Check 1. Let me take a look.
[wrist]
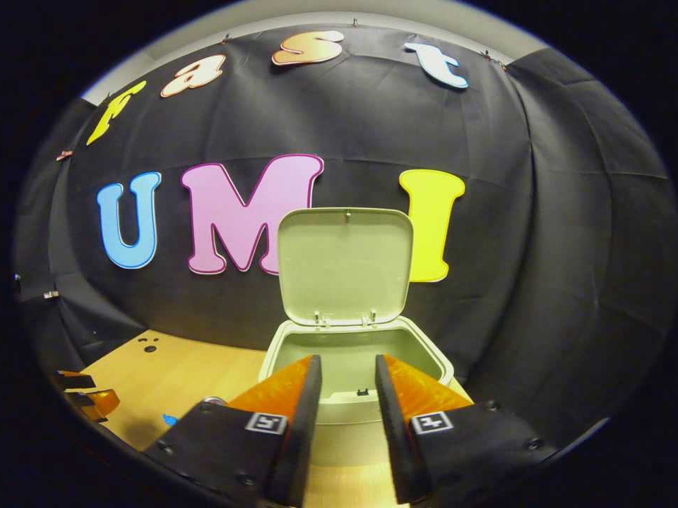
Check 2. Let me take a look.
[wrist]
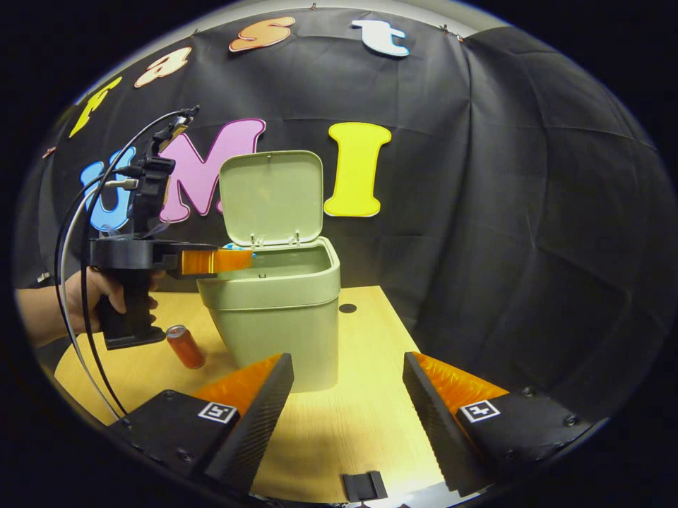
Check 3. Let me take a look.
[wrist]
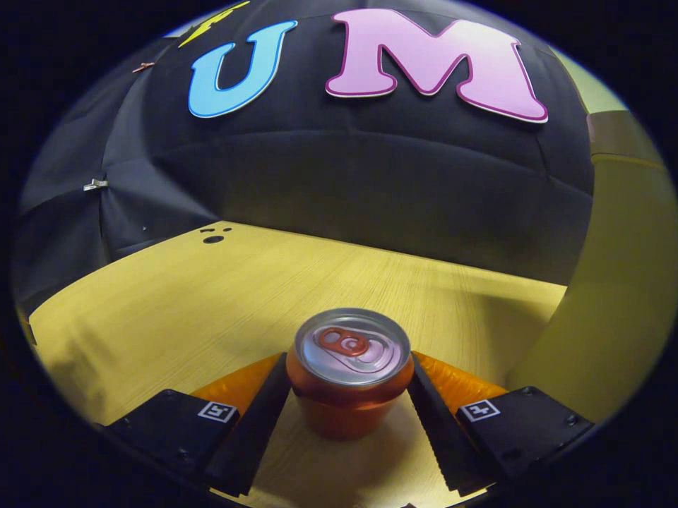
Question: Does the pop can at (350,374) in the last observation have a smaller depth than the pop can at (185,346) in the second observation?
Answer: Yes

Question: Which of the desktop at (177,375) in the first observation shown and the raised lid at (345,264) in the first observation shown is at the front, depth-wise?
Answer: The raised lid

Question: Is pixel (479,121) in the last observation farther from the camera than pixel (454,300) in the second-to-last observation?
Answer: No

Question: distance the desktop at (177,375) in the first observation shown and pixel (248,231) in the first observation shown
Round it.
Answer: About 21 inches

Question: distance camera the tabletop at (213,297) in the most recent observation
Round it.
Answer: About 12 inches

